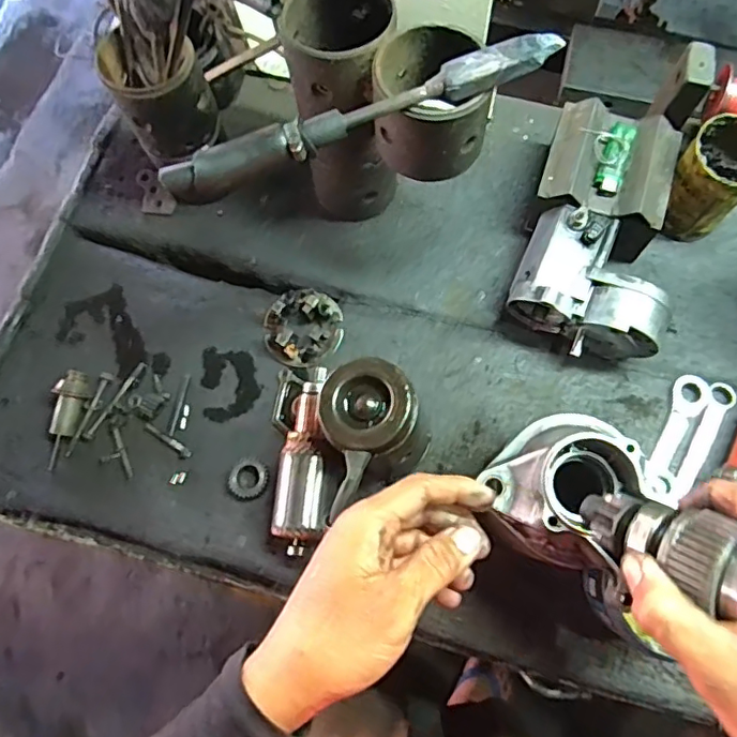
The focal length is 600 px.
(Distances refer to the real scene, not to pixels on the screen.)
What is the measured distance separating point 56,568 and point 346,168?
1262mm

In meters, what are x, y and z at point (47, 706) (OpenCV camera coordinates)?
(-0.676, 0.712, 1.361)

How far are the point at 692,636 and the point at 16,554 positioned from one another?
4.941 ft

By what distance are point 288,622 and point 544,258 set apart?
0.38 metres

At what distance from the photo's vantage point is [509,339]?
595 millimetres

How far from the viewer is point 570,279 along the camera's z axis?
0.52 m

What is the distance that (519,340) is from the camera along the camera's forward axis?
0.59 m

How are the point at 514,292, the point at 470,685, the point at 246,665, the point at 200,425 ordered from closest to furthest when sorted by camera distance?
the point at 246,665 < the point at 514,292 < the point at 200,425 < the point at 470,685

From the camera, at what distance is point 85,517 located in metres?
0.59

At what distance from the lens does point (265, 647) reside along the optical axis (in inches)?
12.52

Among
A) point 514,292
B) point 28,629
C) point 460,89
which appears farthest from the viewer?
point 28,629

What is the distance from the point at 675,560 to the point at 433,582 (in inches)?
4.66

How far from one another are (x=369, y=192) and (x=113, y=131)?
320 mm

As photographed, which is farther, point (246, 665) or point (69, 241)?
point (69, 241)

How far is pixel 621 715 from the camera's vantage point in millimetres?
1173

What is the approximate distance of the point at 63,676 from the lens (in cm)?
135.3

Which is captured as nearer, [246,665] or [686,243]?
[246,665]

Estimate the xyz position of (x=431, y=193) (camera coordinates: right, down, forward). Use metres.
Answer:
(0.069, -0.193, 0.642)

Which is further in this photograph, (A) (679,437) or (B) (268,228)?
(B) (268,228)

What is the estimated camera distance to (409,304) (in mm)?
614

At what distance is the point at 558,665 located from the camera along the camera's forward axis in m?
0.51

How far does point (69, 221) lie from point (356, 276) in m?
0.31

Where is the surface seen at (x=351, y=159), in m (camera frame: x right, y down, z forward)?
(-0.015, -0.191, 0.534)
